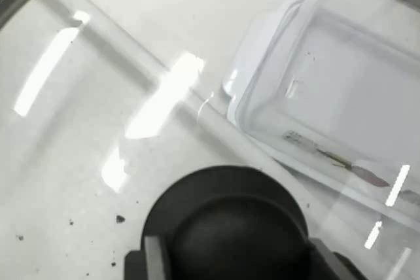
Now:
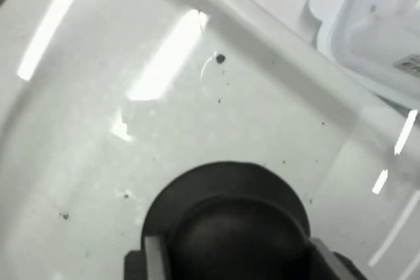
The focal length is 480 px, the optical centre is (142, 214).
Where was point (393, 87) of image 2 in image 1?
[283, 152]
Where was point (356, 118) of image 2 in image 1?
hidden
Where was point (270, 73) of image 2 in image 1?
[191, 132]
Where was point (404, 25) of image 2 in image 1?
[293, 103]
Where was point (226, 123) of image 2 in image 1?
[154, 170]
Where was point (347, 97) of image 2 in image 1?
[250, 156]
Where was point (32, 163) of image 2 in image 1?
out of view
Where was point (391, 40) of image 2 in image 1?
[283, 114]
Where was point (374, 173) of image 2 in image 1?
hidden
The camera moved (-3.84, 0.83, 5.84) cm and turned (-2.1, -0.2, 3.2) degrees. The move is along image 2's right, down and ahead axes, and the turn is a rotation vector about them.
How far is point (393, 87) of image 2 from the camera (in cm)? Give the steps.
In image 1: (283, 152)
Lens distortion: small
Without the rotation = (283, 152) rotated by (2.1, 0.2, -3.2) degrees = (281, 126)
Parallax in x = 281 - 393 = -112 px
Pixels from centre = 281 - 142 = 139 px
Depth = (focal length * move right - pixels from centre * move ahead) / parallax = (480 * (-3.84) - 139 * 5.84) / (-112) = (-1843.2 - 811.76) / (-112) = -2654.96 / (-112) = 23.7 cm
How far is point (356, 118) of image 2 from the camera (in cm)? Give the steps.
In image 1: hidden, so can't triangulate
Estimated depth ≈ 25.4 cm
